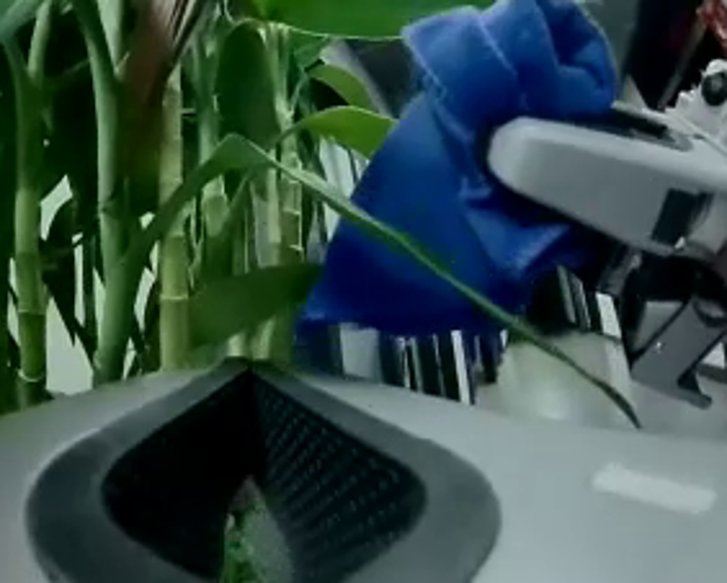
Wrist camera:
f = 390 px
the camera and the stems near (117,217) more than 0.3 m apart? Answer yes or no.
No.

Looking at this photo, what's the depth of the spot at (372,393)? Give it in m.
0.100 m.

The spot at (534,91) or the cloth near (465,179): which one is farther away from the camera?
The cloth near (465,179).

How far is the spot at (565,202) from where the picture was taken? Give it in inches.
5.2 in.

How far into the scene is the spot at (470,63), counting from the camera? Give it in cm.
12.0 cm.

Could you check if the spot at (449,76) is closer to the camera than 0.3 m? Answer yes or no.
Yes.

